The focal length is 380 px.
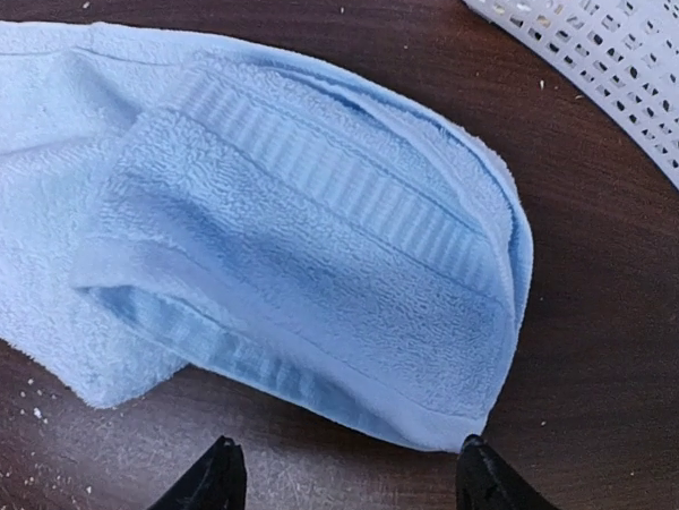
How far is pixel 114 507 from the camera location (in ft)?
0.426

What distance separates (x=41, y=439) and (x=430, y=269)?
196 millimetres

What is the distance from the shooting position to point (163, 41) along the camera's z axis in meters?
0.151

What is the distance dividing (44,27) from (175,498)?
26.0 centimetres

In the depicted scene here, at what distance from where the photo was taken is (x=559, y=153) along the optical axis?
156 mm

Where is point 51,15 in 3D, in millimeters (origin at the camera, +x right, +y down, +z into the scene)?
(-186, -153, 164)

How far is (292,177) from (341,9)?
0.107 metres

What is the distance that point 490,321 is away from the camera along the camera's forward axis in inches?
4.93

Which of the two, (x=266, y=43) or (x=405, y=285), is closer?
(x=405, y=285)

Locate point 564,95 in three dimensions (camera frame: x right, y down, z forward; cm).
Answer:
(11.4, -8.1, 16.1)

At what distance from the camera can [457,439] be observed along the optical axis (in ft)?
0.400

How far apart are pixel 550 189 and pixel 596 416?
0.356ft

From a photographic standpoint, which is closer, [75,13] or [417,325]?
[417,325]

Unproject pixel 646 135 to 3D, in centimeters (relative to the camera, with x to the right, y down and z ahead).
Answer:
(15.0, -5.8, 13.9)

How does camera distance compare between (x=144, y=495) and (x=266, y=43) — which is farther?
(x=266, y=43)

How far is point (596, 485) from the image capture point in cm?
13.5

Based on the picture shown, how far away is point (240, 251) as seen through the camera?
116mm

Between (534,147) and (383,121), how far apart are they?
83 millimetres

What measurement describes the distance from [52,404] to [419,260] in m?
0.175

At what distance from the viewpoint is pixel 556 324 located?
0.146 meters

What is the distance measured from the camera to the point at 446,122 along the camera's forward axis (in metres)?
0.125
